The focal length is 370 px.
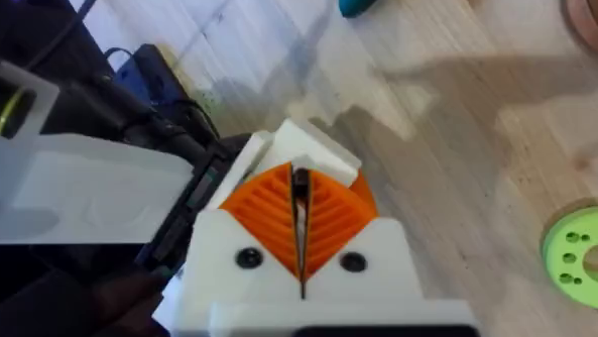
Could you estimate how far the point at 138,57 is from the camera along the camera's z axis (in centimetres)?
42.3

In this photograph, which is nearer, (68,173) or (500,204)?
(68,173)

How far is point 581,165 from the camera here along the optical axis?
1.041ft

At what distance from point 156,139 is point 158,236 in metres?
0.062

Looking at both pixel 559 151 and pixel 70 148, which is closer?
pixel 70 148

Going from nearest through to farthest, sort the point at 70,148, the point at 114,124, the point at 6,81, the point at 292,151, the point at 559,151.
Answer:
the point at 6,81 < the point at 70,148 < the point at 292,151 < the point at 114,124 < the point at 559,151

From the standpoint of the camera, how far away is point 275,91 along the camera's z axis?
0.390m

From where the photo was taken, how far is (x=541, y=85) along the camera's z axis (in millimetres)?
314

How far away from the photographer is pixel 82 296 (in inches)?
53.89

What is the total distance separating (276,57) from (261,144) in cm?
20.7

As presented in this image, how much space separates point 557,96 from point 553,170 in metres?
0.064

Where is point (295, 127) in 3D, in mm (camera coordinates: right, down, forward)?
(-2, -23, 205)

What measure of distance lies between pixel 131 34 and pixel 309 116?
9.38 inches

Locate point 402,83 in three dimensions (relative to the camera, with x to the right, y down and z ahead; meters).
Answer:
(0.098, -0.081, 0.349)

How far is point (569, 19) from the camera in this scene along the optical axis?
0.299 m

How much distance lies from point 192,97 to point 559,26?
1.179 ft

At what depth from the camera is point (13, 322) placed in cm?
115.7

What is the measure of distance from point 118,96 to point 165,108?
180 mm

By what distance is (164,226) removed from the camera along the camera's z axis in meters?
0.224

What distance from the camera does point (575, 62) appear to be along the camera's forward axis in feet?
0.996

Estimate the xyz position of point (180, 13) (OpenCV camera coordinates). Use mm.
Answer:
(-133, -173, 407)

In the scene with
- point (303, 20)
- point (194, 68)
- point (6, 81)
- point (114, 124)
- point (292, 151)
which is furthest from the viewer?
point (194, 68)

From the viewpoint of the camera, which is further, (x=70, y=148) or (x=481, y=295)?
(x=481, y=295)
